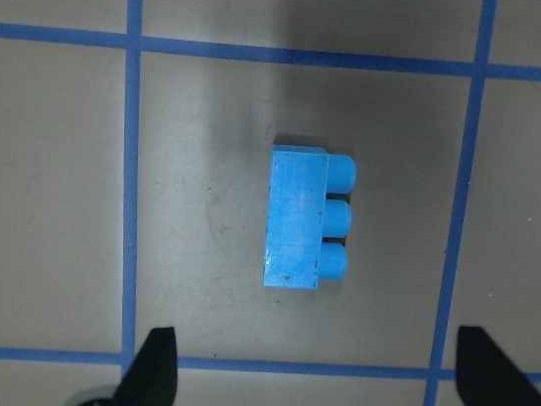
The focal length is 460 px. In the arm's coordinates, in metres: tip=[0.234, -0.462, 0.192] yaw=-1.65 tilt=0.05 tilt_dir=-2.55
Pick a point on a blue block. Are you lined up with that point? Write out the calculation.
Blue block: pixel (306, 228)
Spot straight below the gripper: (296, 221)
Error right in the image: about 0.006 m
Error up in the image: about -0.006 m
Image right, in the arm's axes = (cos(yaw), sin(yaw)) = (cos(-1.65), sin(-1.65)) = (-0.079, -0.997)
Image up, in the arm's axes = (-sin(yaw), cos(yaw)) = (0.997, -0.079)
Move = error right * image right + error up * image up = 0.006 * (-0.079, -0.997) + (-0.006) * (0.997, -0.079) = (-0.006, -0.006) m
Target = tip + move = (0.234, -0.462) + (-0.006, -0.006) = (0.228, -0.468) m
Distance to move = sqrt((-0.006)^2 + (-0.006)^2) = 0.008 m
Lined up (within 0.02 m)? 0.008 < 0.02, so yes
